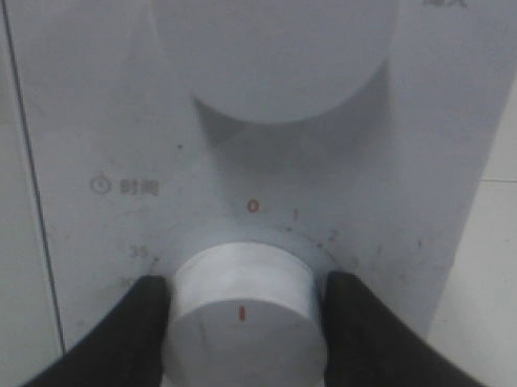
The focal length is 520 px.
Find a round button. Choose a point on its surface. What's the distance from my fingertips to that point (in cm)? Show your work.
Where the fingertips would meet: at (242, 313), depth: about 12.0 cm
Round button: at (274, 31), depth: about 7.8 cm
Forward = object depth - fingertip depth = 7.8 - 12.0 = -4.2 cm
Right of the fingertips: about 0.5 cm
Down from the fingertips: about -5.3 cm
Distance = sqrt(forward^2 + right^2 + down^2) = sqrt((-4.2)^2 + 0.5^2 + (-5.3)^2) = 6.8 cm
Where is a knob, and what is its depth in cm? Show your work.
Pixel: (245, 346)
Edge pixels: (168, 327), (320, 327)
Size in the image = 320 - 168 = 152 px
Physical size: about 3.2 cm
Distance = focal length * physical size / size in the image = 520 * 3.2 / 152 = 10.9 cm
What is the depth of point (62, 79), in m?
0.10
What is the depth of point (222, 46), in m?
0.08
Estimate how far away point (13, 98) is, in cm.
10.3
